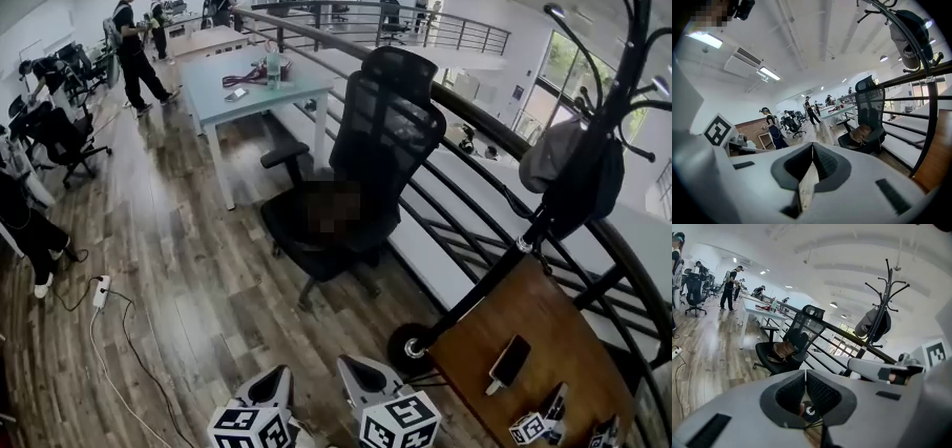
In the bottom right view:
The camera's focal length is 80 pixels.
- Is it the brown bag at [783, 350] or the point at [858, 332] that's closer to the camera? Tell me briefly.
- The point at [858, 332], it seems.
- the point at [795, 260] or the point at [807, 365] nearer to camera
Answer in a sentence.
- I'd say the point at [807, 365].
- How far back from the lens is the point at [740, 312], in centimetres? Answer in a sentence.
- Its depth is about 168 centimeters.
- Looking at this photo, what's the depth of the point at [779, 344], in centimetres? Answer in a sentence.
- It's roughly 91 centimeters from the lens.
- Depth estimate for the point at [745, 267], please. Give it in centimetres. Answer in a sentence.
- The camera is 235 centimeters from the point at [745, 267].
